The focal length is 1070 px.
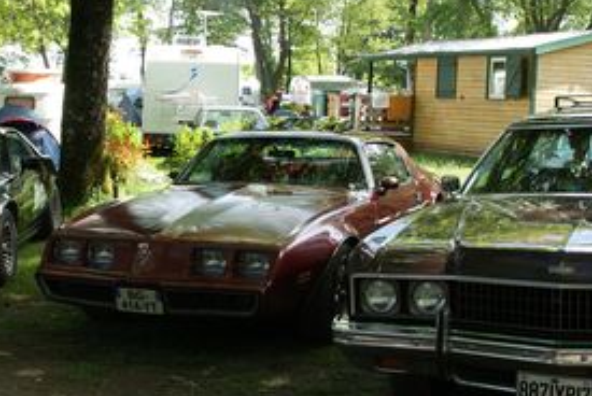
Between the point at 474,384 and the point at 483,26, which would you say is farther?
the point at 483,26

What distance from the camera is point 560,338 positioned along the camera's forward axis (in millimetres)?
4589

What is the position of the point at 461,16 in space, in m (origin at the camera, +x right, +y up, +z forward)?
(7.05, 7.80, 47.01)

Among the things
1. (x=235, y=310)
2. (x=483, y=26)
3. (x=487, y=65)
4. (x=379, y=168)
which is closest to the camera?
(x=235, y=310)

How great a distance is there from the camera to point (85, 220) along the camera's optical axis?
7178 mm

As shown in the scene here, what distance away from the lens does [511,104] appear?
2650 cm

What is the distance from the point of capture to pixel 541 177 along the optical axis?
20.5 feet

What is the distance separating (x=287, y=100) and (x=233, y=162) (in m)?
35.2

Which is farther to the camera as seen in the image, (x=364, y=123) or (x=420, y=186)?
(x=364, y=123)

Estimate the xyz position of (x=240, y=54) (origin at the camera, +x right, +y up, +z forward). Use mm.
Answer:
(-1643, 4173, 31283)

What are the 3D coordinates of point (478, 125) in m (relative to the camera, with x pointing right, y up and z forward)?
(4.63, 1.84, 27.99)

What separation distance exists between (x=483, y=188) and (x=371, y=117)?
25486 millimetres

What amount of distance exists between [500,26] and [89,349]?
48043mm

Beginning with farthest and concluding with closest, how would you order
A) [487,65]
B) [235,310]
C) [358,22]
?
[358,22] > [487,65] > [235,310]

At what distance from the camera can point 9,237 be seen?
29.8 ft

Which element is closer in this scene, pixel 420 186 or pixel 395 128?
pixel 420 186

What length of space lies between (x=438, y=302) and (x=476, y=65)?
2387 cm

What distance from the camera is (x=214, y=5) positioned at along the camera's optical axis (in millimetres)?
69329

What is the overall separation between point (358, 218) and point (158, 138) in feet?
73.8

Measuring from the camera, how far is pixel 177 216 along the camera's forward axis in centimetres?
704

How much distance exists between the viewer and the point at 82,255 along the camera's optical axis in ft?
22.7

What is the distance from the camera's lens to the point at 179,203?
7.44 m

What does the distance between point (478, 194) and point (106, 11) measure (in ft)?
24.5
